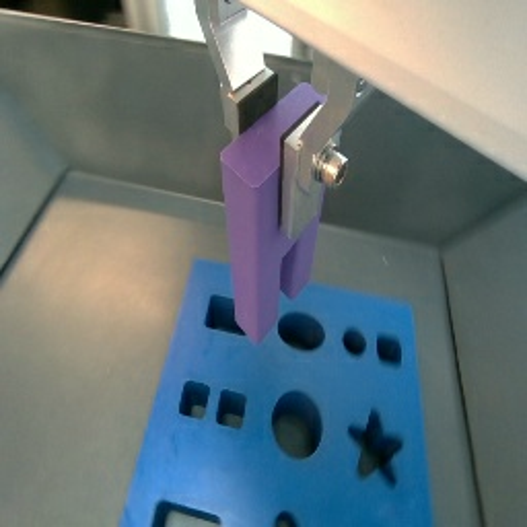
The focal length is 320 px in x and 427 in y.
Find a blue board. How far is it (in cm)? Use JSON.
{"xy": [318, 423], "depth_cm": 28.1}
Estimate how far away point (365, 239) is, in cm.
43.1
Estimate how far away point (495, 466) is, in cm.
28.8
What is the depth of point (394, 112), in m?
0.354
